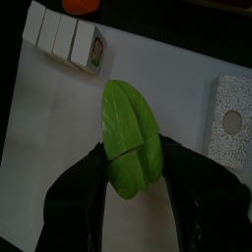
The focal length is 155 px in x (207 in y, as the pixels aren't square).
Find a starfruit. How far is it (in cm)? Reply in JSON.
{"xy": [128, 133], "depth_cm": 10.5}
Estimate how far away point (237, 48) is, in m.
0.17
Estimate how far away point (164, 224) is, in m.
0.19
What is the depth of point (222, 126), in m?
0.16
